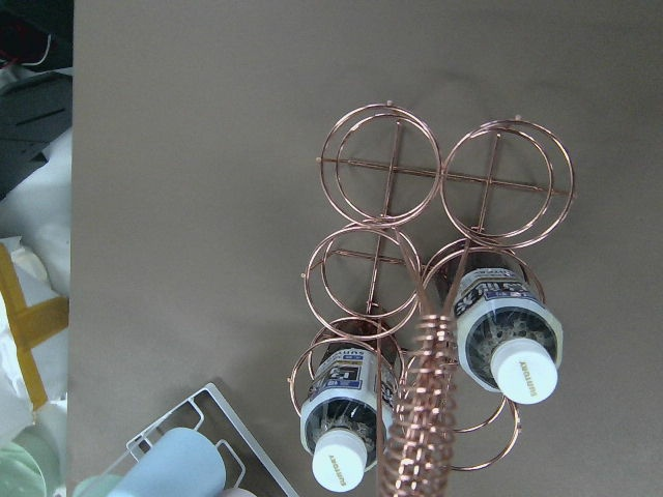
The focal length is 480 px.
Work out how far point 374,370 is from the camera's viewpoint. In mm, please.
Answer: 355
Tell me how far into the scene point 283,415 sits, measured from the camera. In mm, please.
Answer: 491
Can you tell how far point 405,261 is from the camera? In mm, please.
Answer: 433
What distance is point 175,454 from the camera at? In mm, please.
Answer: 435
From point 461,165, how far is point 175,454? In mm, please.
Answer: 362
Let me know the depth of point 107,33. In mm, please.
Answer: 455
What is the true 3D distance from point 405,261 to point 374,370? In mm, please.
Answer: 116
